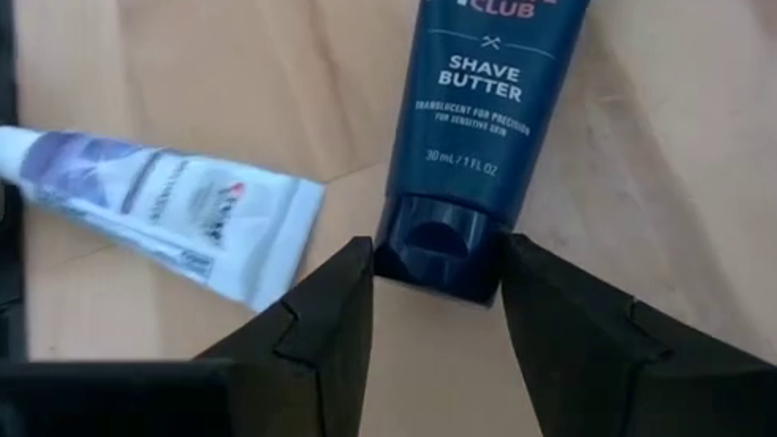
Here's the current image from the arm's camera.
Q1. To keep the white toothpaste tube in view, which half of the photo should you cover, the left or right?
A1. right

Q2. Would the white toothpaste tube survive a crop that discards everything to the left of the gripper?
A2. no

